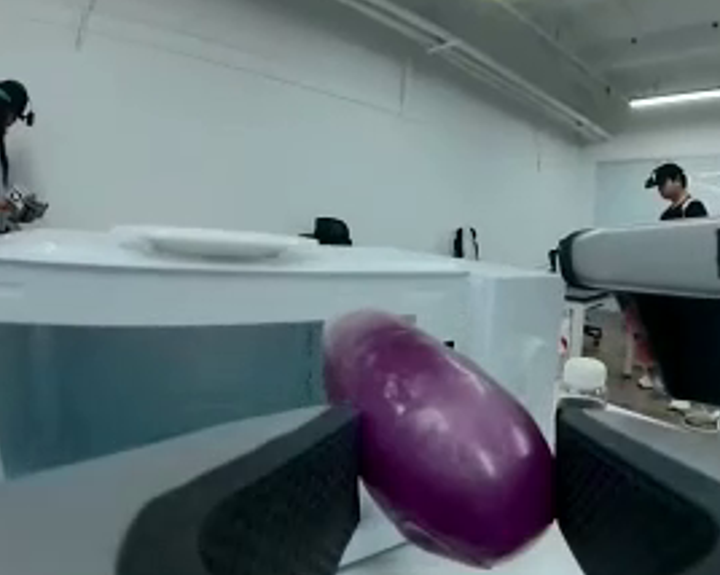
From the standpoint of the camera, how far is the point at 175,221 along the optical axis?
2.69m

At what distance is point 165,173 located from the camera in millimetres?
2595

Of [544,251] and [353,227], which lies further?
[544,251]

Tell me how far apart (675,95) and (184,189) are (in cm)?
496.8

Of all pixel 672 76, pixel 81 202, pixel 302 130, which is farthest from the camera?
pixel 672 76

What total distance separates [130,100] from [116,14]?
568mm

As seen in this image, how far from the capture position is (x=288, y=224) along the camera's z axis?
313.7 cm

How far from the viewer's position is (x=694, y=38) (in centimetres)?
307.4

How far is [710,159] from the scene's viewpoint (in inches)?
153.43

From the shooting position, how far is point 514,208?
4612 mm

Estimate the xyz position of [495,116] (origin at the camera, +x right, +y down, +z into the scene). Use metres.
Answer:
(1.509, -1.956, 4.181)

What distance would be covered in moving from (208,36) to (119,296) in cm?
302.5

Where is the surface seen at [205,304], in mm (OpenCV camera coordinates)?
(-91, 11, 244)

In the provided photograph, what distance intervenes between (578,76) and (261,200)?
4.63 metres

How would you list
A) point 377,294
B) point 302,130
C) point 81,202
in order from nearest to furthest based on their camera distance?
point 377,294 < point 81,202 < point 302,130

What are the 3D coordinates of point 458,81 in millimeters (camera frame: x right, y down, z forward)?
(968, -2159, 3814)

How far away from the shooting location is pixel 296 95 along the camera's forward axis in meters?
2.97

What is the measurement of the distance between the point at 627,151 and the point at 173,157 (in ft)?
18.79

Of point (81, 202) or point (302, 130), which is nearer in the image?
point (81, 202)

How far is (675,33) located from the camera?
3.20 meters

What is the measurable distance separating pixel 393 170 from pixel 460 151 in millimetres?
914

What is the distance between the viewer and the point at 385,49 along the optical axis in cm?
330.4

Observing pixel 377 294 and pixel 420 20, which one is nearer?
pixel 377 294
